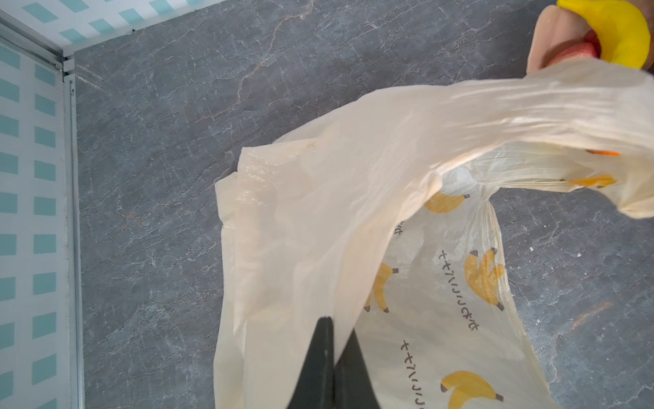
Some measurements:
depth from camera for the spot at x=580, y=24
288 mm.
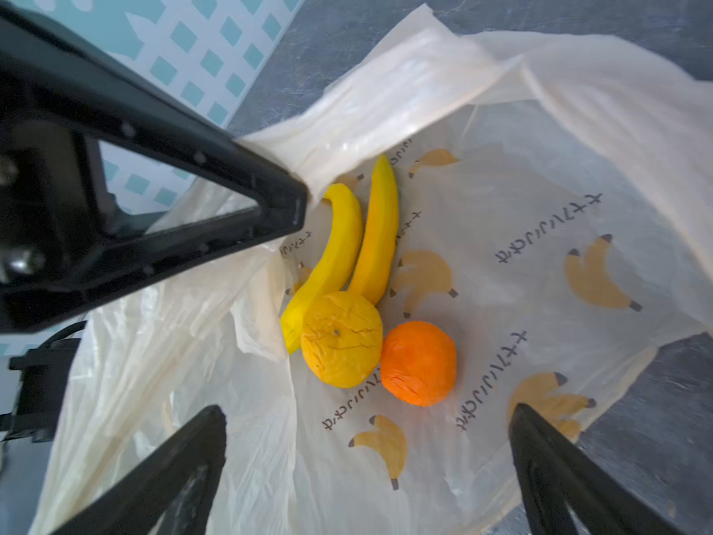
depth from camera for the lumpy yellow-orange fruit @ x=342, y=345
222 mm.
